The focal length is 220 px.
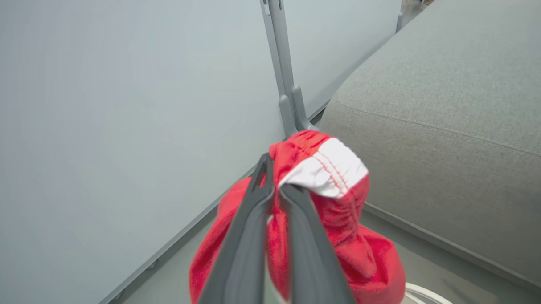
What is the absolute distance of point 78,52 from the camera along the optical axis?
1.098 feet

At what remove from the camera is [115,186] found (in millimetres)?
436

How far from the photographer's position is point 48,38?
304mm

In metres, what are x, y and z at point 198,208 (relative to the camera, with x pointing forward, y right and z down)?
(0.610, -0.203, 0.160)

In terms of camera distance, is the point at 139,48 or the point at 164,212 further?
the point at 164,212

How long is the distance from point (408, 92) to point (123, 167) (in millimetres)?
568

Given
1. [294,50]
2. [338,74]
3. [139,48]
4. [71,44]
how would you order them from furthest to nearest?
[338,74] → [294,50] → [139,48] → [71,44]

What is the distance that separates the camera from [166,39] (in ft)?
1.38

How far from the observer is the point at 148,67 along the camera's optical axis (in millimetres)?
414

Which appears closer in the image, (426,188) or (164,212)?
(426,188)

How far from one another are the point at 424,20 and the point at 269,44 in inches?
17.30

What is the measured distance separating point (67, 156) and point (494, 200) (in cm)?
69.6

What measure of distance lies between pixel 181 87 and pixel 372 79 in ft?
1.32

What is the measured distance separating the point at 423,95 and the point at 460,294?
42.9 cm

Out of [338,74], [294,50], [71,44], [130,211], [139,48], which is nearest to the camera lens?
[71,44]

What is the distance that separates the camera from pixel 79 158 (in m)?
0.38

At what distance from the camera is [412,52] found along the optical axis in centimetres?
47.5

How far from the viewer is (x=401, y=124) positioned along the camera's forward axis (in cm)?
37.2

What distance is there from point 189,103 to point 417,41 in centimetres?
55.2

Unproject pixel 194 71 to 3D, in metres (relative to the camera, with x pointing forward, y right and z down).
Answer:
(0.480, -0.165, -0.176)

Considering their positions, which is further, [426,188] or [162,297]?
[162,297]

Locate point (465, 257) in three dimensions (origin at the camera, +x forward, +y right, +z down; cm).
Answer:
(40.8, 39.7, 21.5)

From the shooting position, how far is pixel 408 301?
0.35m
